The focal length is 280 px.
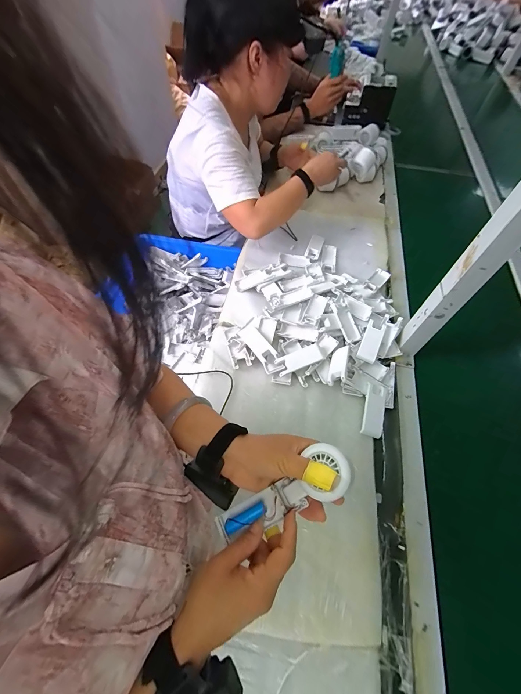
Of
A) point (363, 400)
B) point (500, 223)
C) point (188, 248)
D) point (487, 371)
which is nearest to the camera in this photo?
point (500, 223)

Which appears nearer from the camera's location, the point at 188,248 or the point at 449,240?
the point at 188,248

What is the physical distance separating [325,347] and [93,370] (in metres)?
0.464

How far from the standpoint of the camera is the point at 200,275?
2.953 ft

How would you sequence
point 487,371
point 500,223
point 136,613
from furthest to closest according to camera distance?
point 487,371 > point 500,223 > point 136,613

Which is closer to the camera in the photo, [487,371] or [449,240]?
[487,371]

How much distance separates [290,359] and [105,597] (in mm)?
453

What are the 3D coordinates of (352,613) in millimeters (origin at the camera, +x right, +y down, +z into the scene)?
(131, 380, 403)

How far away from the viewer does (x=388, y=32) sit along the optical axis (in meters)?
1.728

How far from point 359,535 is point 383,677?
6.20 inches

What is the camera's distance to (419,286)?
147.4cm

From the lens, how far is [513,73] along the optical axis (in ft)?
4.862

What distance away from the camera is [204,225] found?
0.889 metres

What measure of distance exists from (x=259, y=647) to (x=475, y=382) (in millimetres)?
709

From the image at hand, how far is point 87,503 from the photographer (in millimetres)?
204

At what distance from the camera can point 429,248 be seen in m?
1.332

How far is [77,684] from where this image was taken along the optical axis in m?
0.177

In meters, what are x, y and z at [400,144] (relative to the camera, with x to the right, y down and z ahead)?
(0.622, -0.901, 1.256)

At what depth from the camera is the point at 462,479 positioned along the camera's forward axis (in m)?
0.728

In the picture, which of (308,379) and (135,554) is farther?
(308,379)

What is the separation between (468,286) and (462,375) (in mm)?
363

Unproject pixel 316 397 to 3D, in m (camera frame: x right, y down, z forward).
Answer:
(0.114, 0.105, 0.581)

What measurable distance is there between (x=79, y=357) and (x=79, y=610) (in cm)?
17.8
